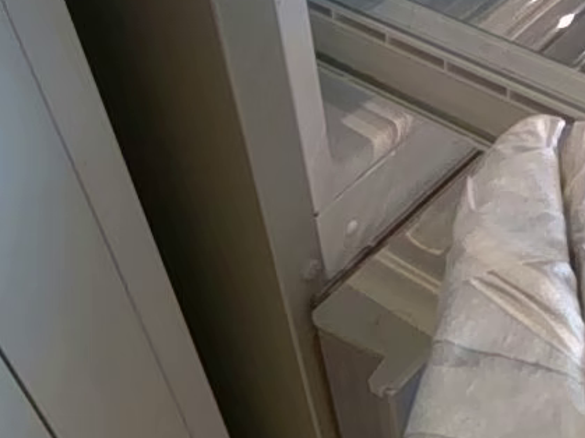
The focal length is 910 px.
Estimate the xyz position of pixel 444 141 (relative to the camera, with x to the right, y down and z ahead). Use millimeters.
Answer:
(78, -41, 471)

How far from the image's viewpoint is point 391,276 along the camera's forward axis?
0.436 meters

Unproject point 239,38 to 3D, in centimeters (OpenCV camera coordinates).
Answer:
(-1.8, -6.4, 32.9)

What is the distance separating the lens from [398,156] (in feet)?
1.466

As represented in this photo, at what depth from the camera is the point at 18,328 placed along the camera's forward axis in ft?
1.146

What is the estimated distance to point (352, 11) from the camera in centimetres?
39.6

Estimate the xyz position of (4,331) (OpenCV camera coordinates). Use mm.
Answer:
(-98, 38, 346)

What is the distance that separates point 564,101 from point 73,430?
0.778 ft

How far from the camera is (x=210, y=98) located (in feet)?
1.144

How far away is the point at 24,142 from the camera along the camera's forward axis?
0.312 m

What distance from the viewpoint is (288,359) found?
1.493 ft

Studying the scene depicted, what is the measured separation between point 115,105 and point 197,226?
6.5cm

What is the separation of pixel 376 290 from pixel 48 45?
192 mm

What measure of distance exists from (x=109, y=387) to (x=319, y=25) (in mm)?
177

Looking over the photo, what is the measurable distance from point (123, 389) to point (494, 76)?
203 millimetres

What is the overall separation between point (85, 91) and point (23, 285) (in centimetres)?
7.3

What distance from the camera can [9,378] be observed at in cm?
35.7

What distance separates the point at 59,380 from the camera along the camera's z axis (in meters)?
0.378
